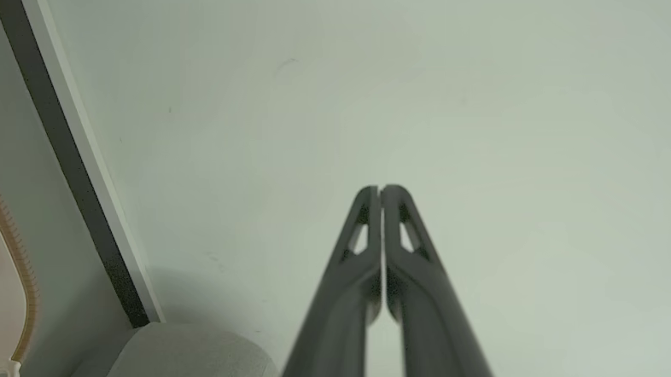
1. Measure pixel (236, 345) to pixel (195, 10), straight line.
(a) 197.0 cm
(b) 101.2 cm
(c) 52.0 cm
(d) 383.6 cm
(c)
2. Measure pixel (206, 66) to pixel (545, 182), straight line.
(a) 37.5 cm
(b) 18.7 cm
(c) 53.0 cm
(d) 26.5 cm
(c)
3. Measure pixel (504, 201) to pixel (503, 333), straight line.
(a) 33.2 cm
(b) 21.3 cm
(a)
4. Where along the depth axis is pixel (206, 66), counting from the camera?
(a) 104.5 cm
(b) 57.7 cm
(b)
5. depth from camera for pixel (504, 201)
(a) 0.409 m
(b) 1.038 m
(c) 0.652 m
(c)
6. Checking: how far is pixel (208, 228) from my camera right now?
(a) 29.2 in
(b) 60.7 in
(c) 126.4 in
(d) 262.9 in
(a)
